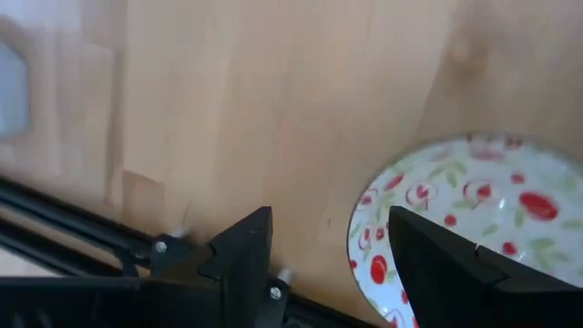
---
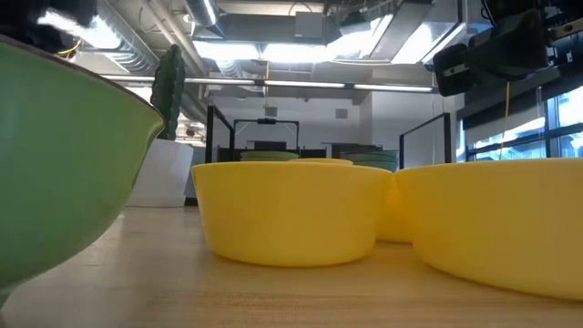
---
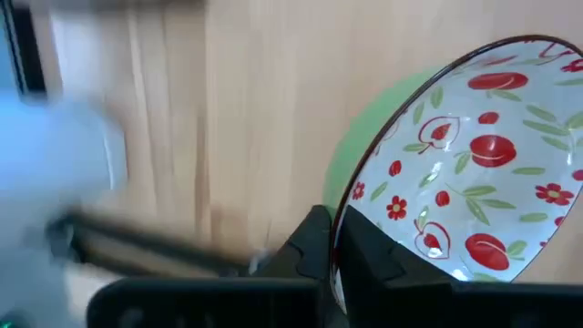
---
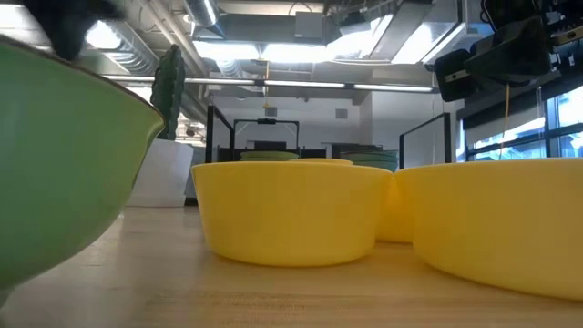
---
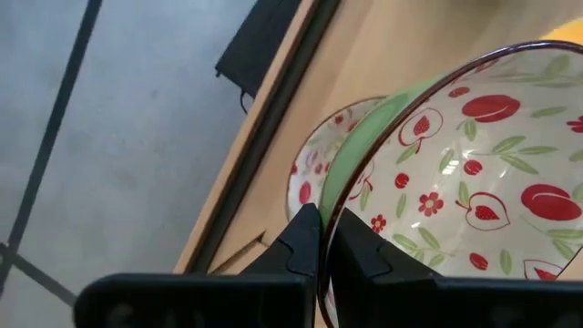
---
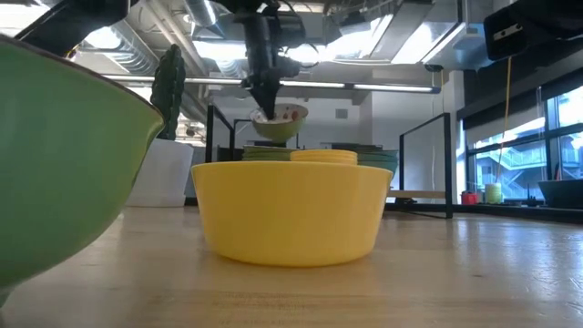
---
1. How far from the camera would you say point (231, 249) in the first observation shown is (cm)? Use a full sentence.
Point (231, 249) in the first observation shown is at a depth of 7.2 cm.
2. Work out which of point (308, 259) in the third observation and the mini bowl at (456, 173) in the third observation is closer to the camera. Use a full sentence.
When point (308, 259) in the third observation and the mini bowl at (456, 173) in the third observation are compared by distance to the camera, the closer is point (308, 259) in the third observation.
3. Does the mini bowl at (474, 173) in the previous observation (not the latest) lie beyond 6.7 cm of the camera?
yes
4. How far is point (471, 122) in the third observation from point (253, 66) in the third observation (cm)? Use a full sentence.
Point (471, 122) in the third observation and point (253, 66) in the third observation sit about 18.4 cm from each other.
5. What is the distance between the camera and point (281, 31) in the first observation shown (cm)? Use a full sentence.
Looking through the camera, point (281, 31) in the first observation shown is about 19.7 cm away.
